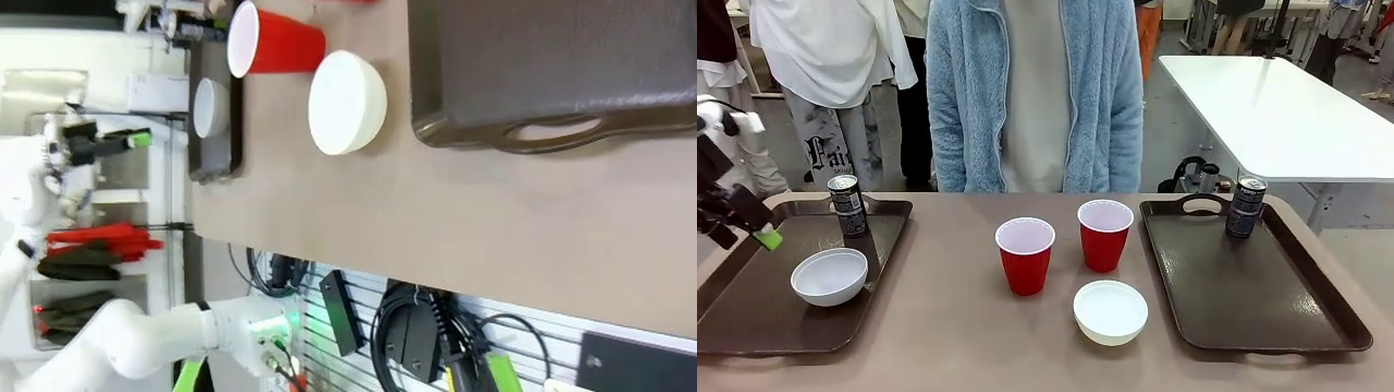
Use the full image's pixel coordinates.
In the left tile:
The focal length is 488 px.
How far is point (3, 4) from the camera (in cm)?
313.9
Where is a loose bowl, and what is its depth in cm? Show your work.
Location: (348, 99)
Opposite edges: (348, 51), (348, 153)
Size in the image = 153 − 51 = 102 px
Physical size ≈ 10.7 cm
Depth = focal length × physical size / size in the image = 488 × 10.7 / 102 = 51.2 cm
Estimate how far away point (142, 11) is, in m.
2.611
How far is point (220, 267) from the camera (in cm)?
377.7
